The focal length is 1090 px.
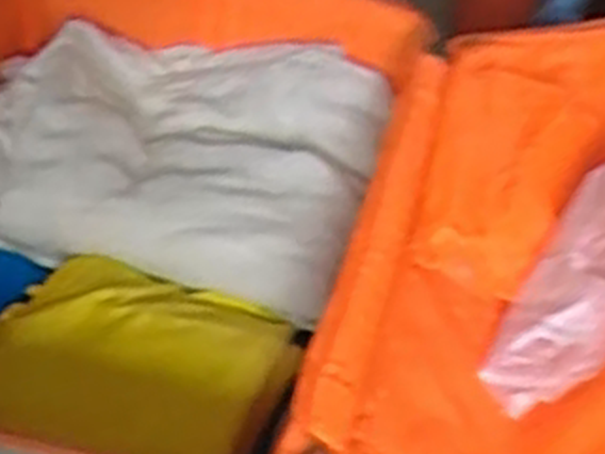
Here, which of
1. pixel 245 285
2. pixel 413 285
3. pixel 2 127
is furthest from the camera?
pixel 2 127

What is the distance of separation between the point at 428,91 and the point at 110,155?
0.26 metres

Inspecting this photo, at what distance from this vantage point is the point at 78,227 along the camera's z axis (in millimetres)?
830

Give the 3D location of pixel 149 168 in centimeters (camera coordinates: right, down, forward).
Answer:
(-12.2, -4.7, 86.3)

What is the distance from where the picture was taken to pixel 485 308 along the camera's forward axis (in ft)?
2.48

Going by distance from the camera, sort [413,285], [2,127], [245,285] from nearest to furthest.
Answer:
[413,285] → [245,285] → [2,127]

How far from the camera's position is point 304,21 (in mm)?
1080

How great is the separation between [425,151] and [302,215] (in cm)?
10.4

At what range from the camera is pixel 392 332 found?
682mm

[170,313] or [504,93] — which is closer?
[170,313]

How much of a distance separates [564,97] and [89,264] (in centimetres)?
38.6

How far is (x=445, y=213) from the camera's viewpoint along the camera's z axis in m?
0.77

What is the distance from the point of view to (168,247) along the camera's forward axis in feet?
2.66

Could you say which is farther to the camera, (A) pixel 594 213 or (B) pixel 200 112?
(B) pixel 200 112

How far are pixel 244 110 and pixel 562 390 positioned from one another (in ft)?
1.28

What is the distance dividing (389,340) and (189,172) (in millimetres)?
255

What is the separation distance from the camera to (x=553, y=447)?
0.67 meters

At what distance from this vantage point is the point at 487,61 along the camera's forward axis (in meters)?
0.90

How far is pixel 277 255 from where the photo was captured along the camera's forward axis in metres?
0.81

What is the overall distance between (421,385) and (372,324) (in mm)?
49

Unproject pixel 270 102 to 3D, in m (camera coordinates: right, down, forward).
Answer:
(-0.028, -0.107, 0.940)

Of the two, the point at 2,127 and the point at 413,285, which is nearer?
the point at 413,285

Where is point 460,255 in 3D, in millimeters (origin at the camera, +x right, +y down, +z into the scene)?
(108, 20, 759)
